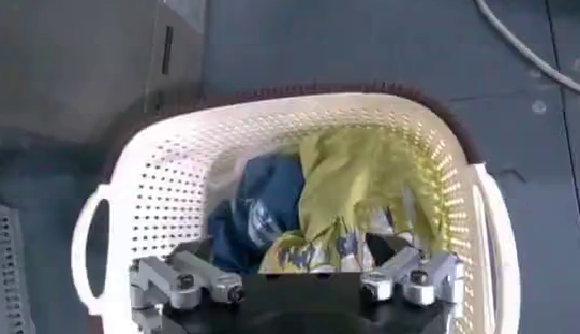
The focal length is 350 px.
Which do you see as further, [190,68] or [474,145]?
[190,68]

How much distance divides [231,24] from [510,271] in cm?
61.6

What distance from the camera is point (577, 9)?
1.674ft

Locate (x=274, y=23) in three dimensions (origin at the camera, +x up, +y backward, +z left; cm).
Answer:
(27.3, -66.1, 2.9)

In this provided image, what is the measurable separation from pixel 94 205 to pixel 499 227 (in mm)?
429

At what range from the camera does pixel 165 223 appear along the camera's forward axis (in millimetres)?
535

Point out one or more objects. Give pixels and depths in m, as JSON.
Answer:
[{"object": "laundry basket", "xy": [148, 185], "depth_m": 0.496}]

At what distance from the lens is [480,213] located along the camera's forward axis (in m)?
0.312

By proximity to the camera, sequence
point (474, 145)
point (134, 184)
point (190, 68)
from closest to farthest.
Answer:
point (474, 145) < point (134, 184) < point (190, 68)

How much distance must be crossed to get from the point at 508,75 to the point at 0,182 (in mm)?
1143

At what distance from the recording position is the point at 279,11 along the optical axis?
660mm

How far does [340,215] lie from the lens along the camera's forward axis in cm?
43.0

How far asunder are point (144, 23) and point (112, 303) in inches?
16.08

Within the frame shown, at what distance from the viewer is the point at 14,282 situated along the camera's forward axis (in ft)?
2.544

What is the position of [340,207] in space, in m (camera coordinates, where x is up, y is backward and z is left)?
(-0.048, -0.430, -0.060)

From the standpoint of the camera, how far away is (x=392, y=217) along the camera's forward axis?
16.73 inches

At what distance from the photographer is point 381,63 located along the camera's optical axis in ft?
1.935

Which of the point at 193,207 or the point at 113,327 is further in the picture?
the point at 193,207
